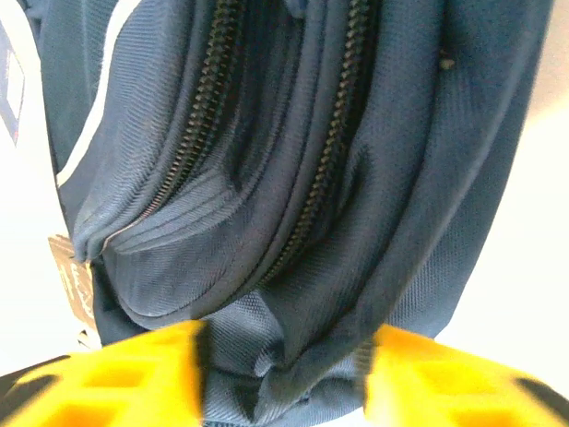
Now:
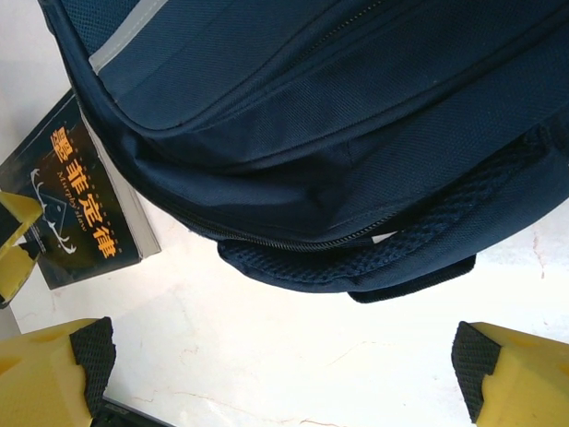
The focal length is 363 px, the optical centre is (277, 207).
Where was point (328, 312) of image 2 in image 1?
hidden
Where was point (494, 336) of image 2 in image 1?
on the gripper
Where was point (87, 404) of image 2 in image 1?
on the gripper
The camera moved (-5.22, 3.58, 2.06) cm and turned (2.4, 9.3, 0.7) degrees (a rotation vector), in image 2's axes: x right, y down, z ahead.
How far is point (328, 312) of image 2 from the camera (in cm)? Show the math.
Same point in image 1: hidden, so can't triangulate
Estimated depth ≈ 22.5 cm
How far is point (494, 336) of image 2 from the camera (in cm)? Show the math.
Same point in image 1: it moves with the camera, so can't triangulate
Estimated depth ≈ 8.0 cm
